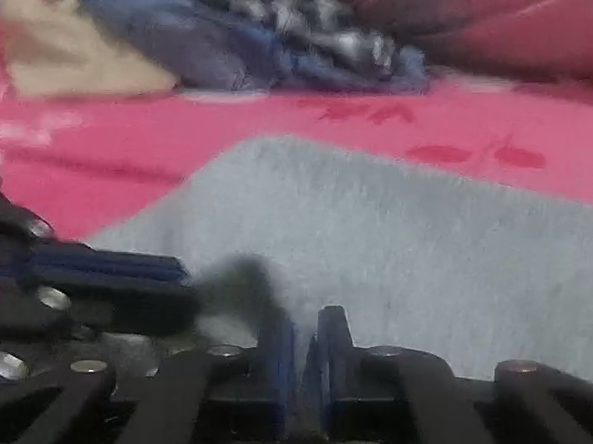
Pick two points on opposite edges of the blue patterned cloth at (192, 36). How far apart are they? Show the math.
Real size ≈ 36.2 cm
Edges: (79, 5), (387, 91)
Apparent size = √((387 - 79)² + (91 - 5)²) = 320 px
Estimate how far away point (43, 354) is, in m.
0.139
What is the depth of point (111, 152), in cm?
43.6
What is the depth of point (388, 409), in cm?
8.9
